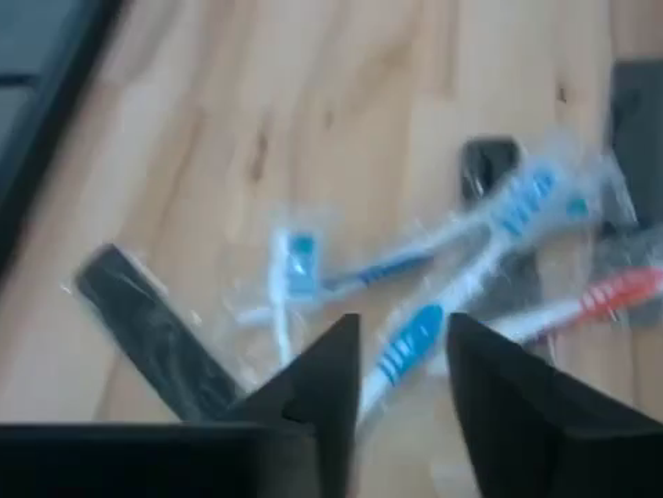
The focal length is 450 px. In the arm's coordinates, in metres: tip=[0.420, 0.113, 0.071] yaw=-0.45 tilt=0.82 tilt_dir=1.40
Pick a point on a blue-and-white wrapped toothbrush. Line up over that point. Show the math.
Blue-and-white wrapped toothbrush: pixel (412, 336)
Where the gripper would land: (451, 381)
Gap right in the picture ~ -0.013 m
Gap up in the picture ~ 0.016 m
Picture right, in the arm's axes = (cos(yaw), sin(yaw)) = (cos(-0.45), sin(-0.45)) = (0.900, -0.435)
Picture up, in the arm's axes = (-sin(yaw), cos(yaw)) = (0.435, 0.900)
Move = gap right * picture right + gap up * picture up = -0.013 * (0.900, -0.435) + 0.016 * (0.435, 0.900) = (-0.005, 0.020) m
New position = tip + move = (0.420, 0.113) + (-0.005, 0.020) = (0.415, 0.133) m
Distance to move = sqrt((-0.005)**2 + 0.020**2) = 0.021 m
Lined up already (within 0.02 m)? 0.021 >= 0.02, so no
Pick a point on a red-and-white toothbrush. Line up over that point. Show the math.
Red-and-white toothbrush: pixel (616, 291)
Where the gripper would land: (451, 381)
Gap right in the picture ~ 0.066 m
Gap up in the picture ~ 0.031 m
Picture right, in the arm's axes = (cos(yaw), sin(yaw)) = (cos(-0.45), sin(-0.45)) = (0.900, -0.435)
Picture up, in the arm's axes = (-sin(yaw), cos(yaw)) = (0.435, 0.900)
Move = gap right * picture right + gap up * picture up = 0.066 * (0.900, -0.435) + 0.031 * (0.435, 0.900) = (0.073, -0.001) m
New position = tip + move = (0.420, 0.113) + (0.073, -0.001) = (0.493, 0.112) m
Distance to move = sqrt(0.073**2 + (-0.001)**2) = 0.073 m
Lined up already (within 0.02 m)? 0.073 >= 0.02, so no
